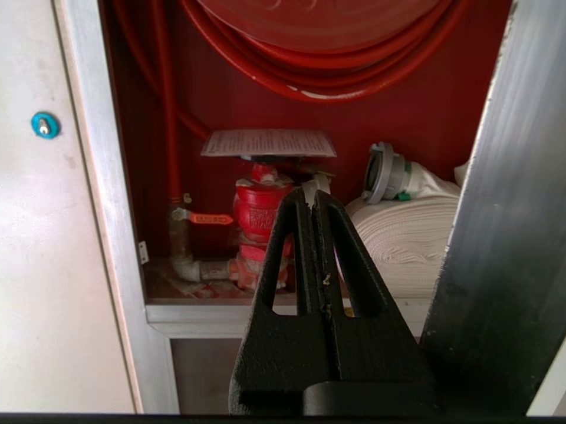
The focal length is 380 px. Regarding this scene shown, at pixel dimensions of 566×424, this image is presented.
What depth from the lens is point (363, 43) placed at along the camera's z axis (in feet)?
1.565

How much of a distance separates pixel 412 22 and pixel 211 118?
349mm

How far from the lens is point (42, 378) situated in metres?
1.003

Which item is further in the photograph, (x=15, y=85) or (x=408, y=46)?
(x=15, y=85)

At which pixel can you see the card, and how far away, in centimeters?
(269, 143), 59.0 centimeters

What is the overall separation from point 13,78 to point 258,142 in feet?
1.511

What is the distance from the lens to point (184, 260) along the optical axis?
27.23 inches

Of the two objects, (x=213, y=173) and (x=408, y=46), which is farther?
(x=213, y=173)

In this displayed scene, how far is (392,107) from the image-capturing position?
2.187 feet

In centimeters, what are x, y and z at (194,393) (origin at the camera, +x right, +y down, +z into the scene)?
(-17.3, 35.7, 74.4)

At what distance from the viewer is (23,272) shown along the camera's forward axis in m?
0.850

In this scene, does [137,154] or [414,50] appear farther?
[137,154]

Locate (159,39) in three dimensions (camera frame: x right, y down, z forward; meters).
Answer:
(-0.175, -0.245, 0.537)

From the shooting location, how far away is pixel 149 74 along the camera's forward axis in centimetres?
56.1

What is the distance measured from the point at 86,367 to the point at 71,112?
678 millimetres

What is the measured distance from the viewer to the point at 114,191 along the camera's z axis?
1.766 ft

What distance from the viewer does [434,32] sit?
507 millimetres

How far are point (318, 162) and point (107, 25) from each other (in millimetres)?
392
